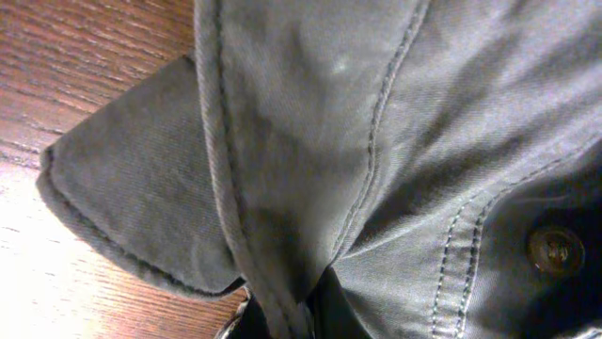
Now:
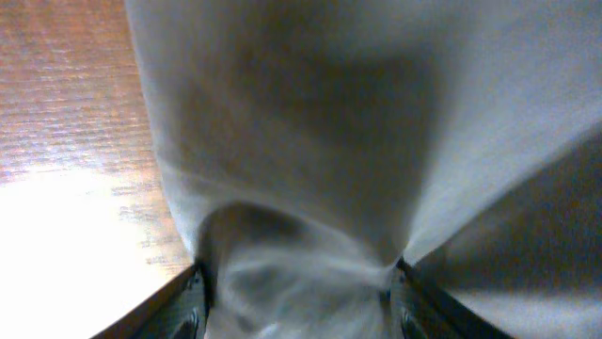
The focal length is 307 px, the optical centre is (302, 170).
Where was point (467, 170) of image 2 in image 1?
out of view
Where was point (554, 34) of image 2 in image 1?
out of view
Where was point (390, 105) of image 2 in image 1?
out of view
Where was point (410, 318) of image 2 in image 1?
on the gripper
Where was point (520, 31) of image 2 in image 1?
out of view
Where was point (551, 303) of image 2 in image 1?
out of view
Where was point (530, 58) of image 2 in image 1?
out of view
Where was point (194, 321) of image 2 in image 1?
on the gripper
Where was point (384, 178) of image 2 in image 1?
out of view
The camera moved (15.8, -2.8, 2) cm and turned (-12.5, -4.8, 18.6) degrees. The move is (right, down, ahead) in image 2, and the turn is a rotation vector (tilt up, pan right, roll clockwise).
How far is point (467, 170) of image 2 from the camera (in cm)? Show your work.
Match in image 1: out of view, so can't triangulate
Depth ≈ 10.4 cm
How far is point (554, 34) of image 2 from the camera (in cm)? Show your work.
Match in image 1: out of view, so can't triangulate
Depth ≈ 8.3 cm
